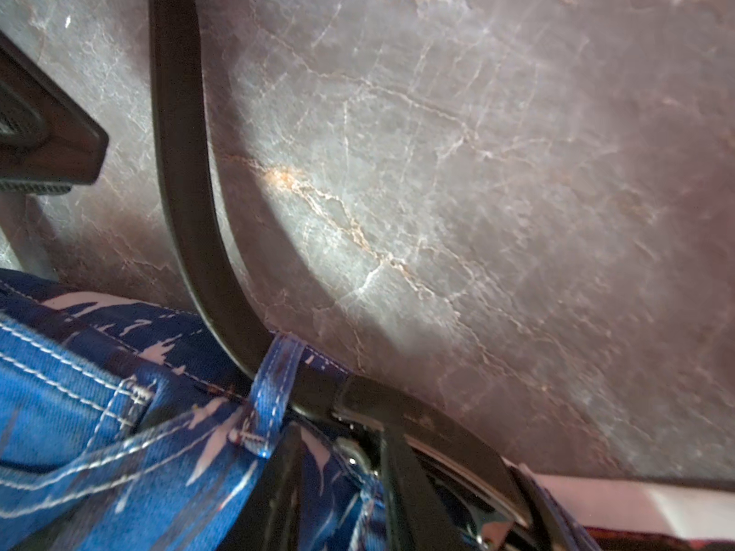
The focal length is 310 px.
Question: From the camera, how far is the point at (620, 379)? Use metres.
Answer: 0.145

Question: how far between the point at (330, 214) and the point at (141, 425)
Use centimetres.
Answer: 10.6

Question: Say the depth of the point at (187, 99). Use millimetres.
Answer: 135

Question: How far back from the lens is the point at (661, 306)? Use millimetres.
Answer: 143

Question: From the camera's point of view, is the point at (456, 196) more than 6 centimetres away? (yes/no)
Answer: Yes

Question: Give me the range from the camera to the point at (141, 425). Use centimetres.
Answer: 8.6

